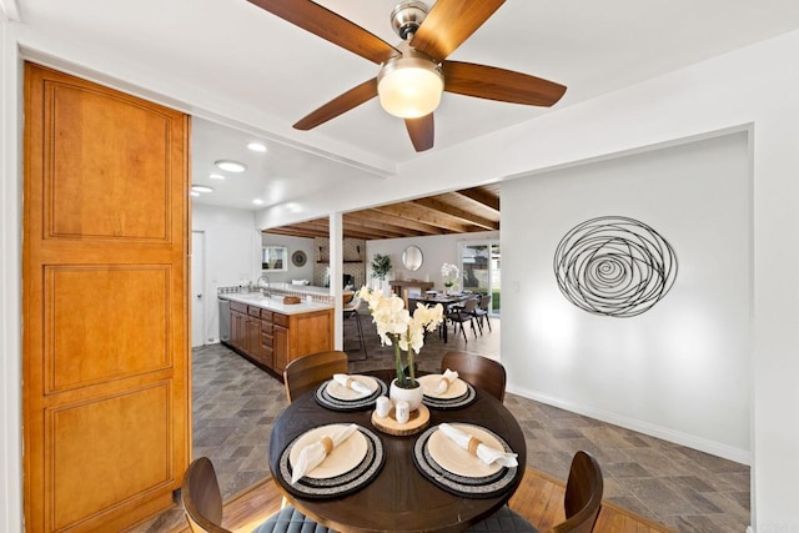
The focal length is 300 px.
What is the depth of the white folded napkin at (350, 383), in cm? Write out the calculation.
Edges: (333, 375), (372, 393)
Physical size ≈ 22.9 cm
Size in pixels = √((372 − 333)² + (393 − 375)²) = 43 px
Depth = focal length × physical size / size in pixels = 300 × 22.9 / 43 = 159.8 cm
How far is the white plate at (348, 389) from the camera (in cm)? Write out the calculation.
Edges: (326, 386), (378, 388)
Physical size ≈ 27.4 cm
Size in pixels = √((378 − 326)² + (388 − 386)²) = 52 px
Depth = focal length × physical size / size in pixels = 300 × 27.4 / 52 = 158.1 cm
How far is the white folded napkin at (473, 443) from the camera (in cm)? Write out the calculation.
Edges: (439, 429), (517, 465)
Physical size ≈ 30.4 cm
Size in pixels = √((517 − 439)² + (465 − 429)²) = 86 px
Depth = focal length × physical size / size in pixels = 300 × 30.4 / 86 = 106.0 cm
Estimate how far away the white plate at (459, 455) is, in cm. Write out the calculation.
Edges: (426, 450), (504, 450)
Physical size ≈ 27.7 cm
Size in pixels = 504 − 426 = 78 px
Depth = focal length × physical size / size in pixels = 300 × 27.7 / 78 = 106.5 cm
